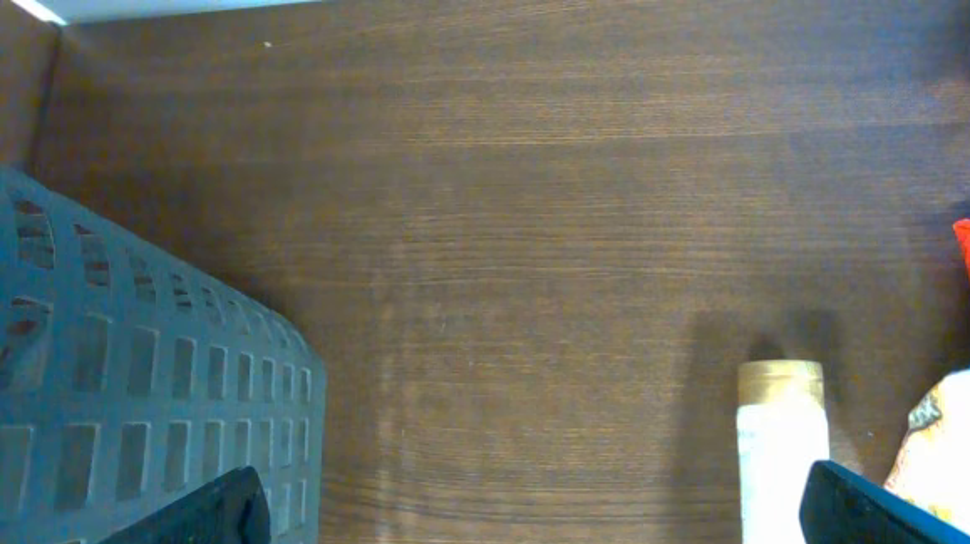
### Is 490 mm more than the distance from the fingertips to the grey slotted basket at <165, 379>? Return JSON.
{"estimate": true}

